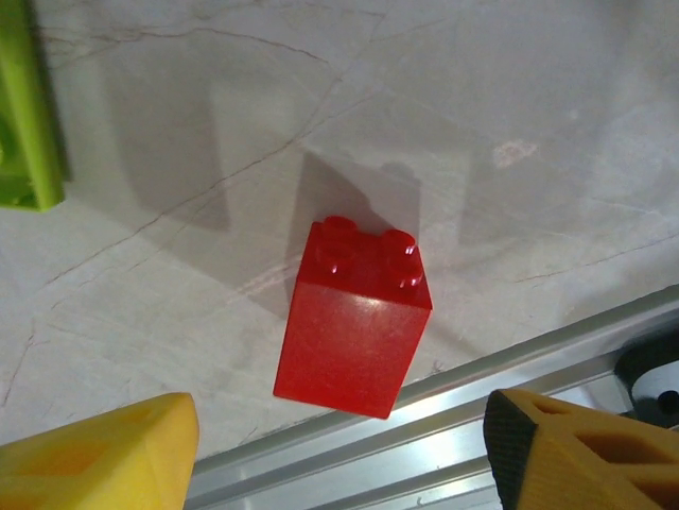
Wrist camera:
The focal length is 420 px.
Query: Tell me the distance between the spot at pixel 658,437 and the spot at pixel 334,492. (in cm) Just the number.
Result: 13.8
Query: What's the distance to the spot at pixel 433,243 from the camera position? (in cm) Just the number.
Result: 12.0
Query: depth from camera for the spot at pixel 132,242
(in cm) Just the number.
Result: 12.7
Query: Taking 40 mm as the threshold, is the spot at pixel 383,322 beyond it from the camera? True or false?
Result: true
